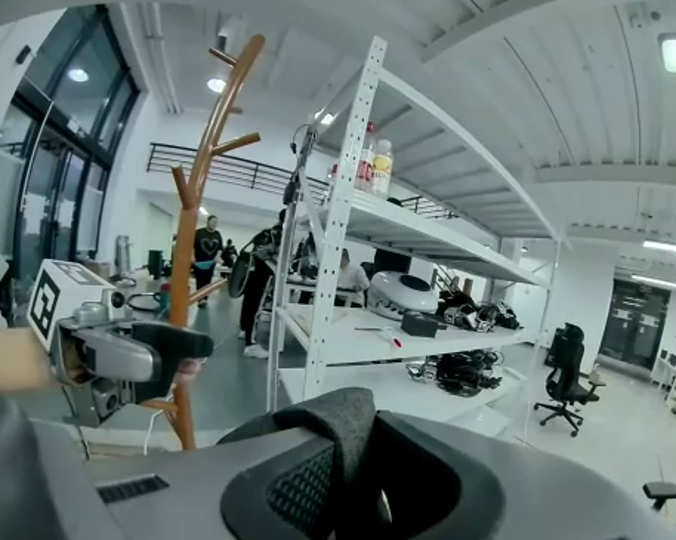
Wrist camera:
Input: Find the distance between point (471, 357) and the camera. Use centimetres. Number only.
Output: 131.8
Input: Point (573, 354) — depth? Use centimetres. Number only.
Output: 139.5
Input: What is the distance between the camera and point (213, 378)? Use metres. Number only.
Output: 1.729
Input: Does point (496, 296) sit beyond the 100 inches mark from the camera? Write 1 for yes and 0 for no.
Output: 0
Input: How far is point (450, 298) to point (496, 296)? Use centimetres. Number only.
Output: 98.8
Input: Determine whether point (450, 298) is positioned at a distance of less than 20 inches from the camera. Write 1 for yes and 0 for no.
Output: 0
